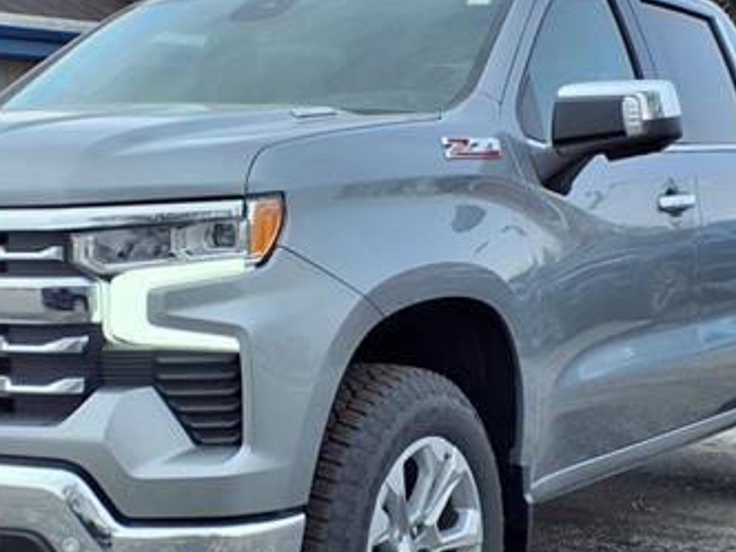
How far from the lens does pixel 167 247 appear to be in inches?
119

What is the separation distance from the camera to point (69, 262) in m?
2.98

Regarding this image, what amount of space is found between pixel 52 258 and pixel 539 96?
1.79 meters

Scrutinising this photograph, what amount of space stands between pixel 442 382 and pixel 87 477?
991mm

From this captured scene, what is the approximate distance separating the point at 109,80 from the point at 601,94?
1.57 metres

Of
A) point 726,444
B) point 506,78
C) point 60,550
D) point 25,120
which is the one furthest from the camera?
point 726,444

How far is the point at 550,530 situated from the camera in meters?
5.78

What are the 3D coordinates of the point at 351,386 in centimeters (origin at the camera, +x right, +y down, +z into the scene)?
(-4, 24, 338)

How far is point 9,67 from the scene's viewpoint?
16.9 m

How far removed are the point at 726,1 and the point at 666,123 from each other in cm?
5865

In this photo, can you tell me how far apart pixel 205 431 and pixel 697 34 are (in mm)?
3275

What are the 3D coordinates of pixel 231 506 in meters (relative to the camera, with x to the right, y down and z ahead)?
(-0.26, 0.45, 2.97)

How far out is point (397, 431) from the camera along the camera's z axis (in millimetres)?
3349

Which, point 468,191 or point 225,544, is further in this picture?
point 468,191

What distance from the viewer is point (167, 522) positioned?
2.94 m

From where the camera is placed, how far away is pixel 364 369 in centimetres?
346

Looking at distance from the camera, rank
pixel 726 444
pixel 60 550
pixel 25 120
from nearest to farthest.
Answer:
1. pixel 60 550
2. pixel 25 120
3. pixel 726 444

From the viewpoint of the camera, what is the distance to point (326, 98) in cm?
420

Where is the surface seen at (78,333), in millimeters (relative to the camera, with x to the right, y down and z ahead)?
(-565, 113, 2962)

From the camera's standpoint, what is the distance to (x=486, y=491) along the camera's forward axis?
3720mm

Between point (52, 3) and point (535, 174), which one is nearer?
point (535, 174)

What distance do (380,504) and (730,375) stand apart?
2107 mm

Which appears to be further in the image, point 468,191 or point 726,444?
point 726,444
